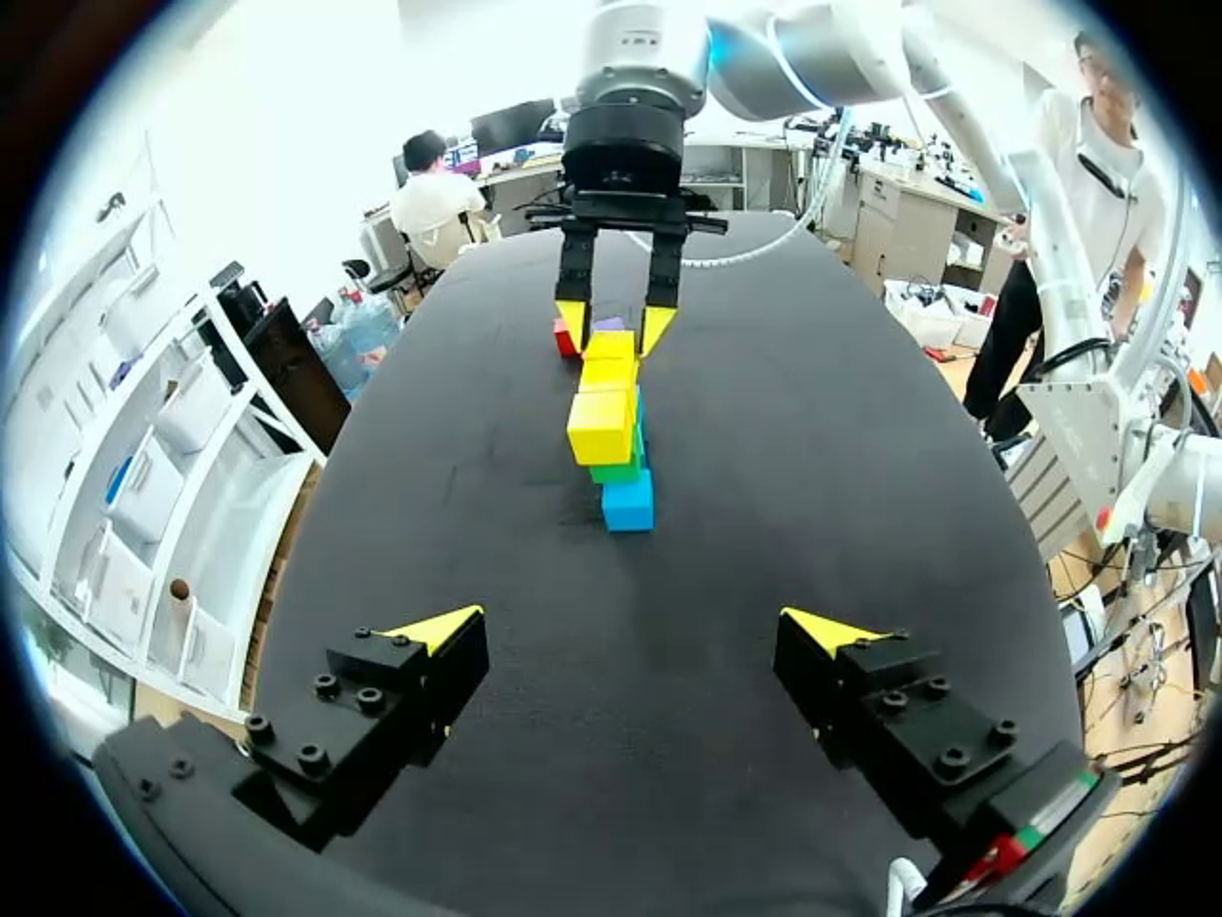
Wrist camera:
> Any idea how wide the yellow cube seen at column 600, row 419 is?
I'd put it at 3.4 cm.
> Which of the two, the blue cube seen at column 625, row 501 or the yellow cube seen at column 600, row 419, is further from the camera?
Farther: the blue cube
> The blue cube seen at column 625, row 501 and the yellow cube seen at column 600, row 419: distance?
They're about 6.1 cm apart.
